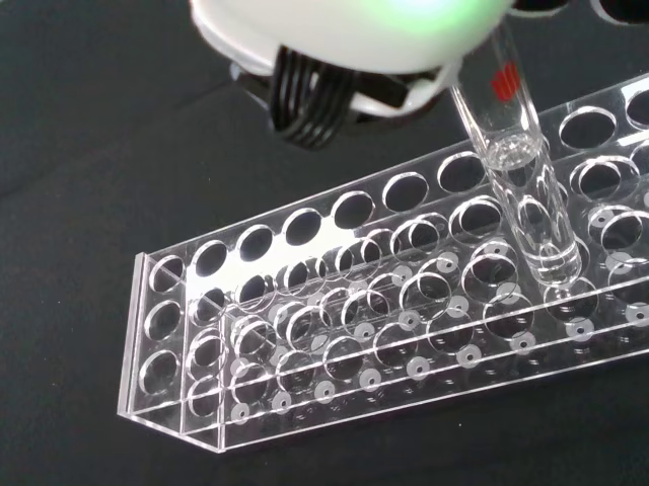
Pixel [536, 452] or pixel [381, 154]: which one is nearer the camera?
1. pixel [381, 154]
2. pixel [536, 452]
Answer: 2
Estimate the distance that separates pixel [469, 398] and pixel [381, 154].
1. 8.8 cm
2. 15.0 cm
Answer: 2
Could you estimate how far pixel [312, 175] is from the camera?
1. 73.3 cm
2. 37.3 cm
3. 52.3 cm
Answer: 2
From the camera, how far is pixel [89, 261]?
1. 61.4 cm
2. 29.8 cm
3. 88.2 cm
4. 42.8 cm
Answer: 4
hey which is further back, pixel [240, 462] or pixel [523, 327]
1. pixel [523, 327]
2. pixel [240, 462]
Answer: 2
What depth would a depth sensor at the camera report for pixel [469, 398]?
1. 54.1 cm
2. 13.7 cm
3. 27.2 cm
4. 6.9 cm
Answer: 3
